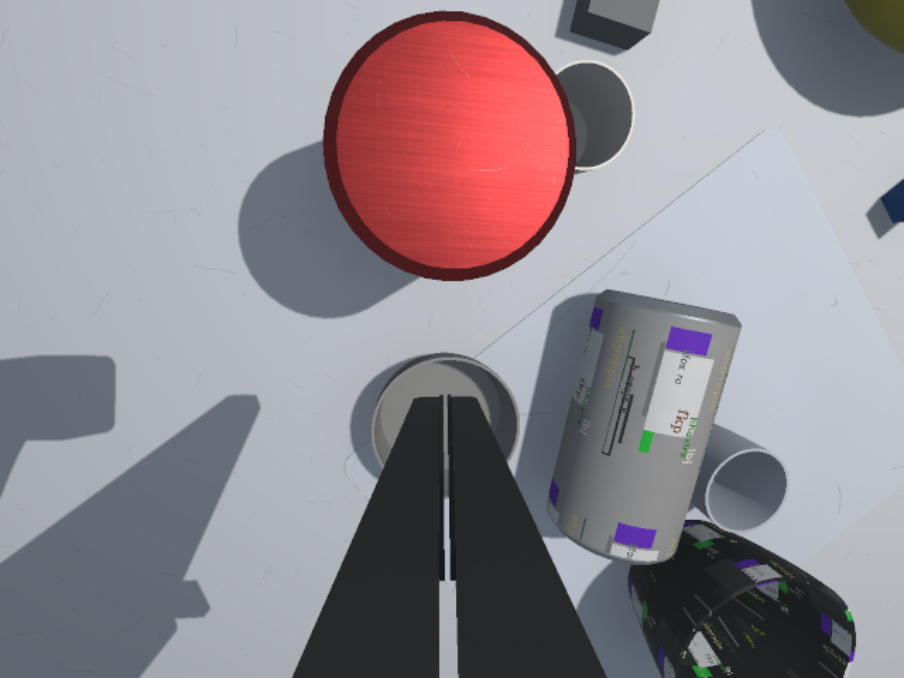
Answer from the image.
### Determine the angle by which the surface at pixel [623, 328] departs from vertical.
31°

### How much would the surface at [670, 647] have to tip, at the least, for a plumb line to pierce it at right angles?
85°

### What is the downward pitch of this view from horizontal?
76°

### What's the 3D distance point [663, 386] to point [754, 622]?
19.6 centimeters

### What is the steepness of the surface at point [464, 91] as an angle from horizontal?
0°

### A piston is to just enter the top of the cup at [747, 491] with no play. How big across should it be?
4.4 centimeters

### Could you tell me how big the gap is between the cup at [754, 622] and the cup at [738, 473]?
1.0 centimeters

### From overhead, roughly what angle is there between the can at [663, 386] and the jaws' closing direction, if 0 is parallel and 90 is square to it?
79°

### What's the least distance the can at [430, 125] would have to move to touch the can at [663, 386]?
6.0 centimeters

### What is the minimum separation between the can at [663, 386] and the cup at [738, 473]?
0.7 centimeters

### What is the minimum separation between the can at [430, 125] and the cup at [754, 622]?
19.5 centimeters

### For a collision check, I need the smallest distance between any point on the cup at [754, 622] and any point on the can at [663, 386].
2.1 centimeters

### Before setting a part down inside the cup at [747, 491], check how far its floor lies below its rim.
4.2 centimeters

